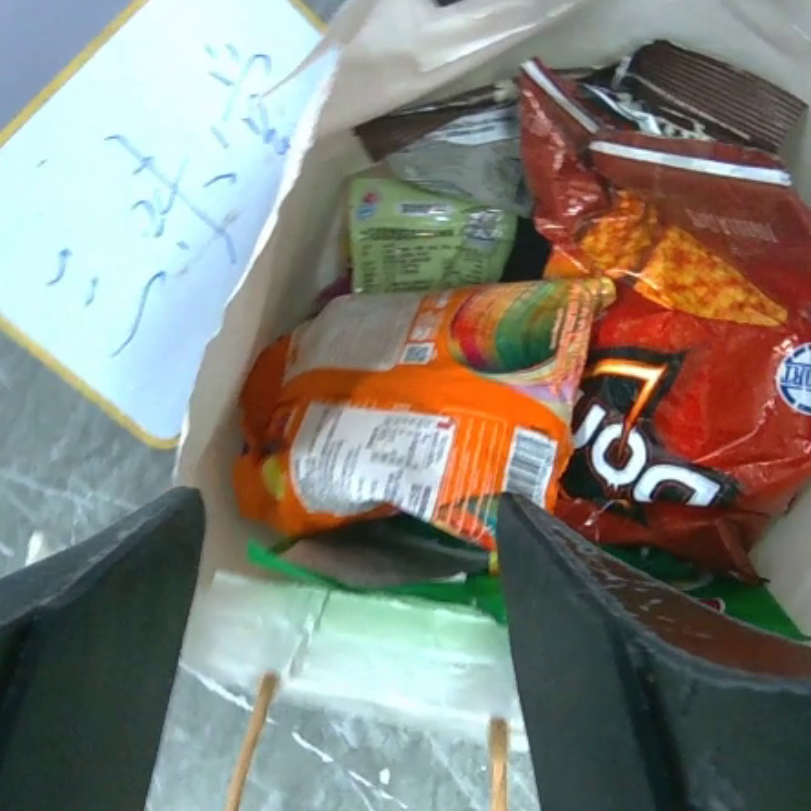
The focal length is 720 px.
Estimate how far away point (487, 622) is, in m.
0.23
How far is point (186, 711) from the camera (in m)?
0.47
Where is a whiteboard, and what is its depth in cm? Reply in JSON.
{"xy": [101, 225], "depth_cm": 46.0}
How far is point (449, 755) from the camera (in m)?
0.43
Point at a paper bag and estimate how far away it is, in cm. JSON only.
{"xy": [434, 651], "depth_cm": 24.0}
